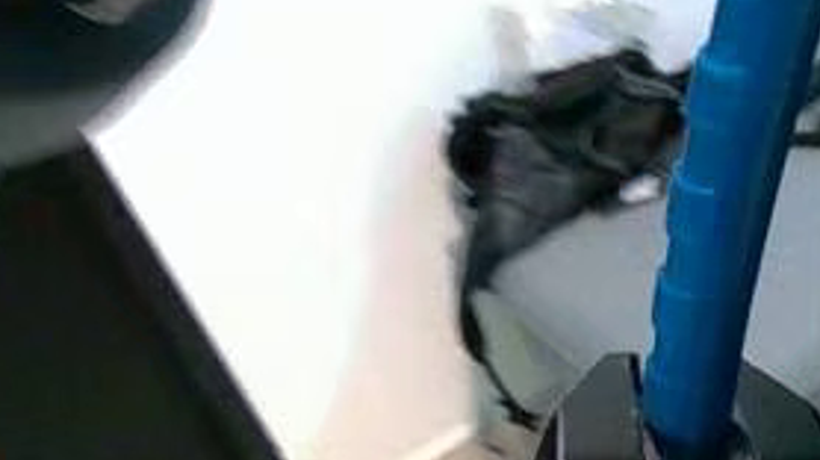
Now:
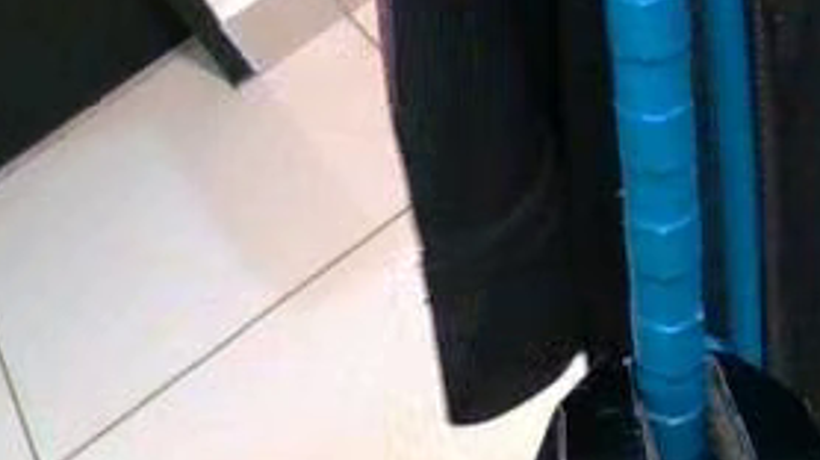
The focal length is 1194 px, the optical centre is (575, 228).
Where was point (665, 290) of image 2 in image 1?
moved
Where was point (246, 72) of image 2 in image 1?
out of view
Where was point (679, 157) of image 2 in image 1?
moved
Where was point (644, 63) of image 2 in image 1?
moved
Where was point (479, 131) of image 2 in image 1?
moved
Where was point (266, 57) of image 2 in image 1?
out of view
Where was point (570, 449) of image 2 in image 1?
on the gripper
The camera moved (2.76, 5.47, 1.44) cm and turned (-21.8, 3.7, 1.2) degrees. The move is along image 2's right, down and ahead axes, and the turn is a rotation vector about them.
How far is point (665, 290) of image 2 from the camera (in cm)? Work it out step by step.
In image 1: it moved, so can't triangulate
Depth: about 9.5 cm
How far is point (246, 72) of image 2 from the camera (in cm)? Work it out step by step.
In image 1: out of view, so can't triangulate
Depth: about 136.5 cm
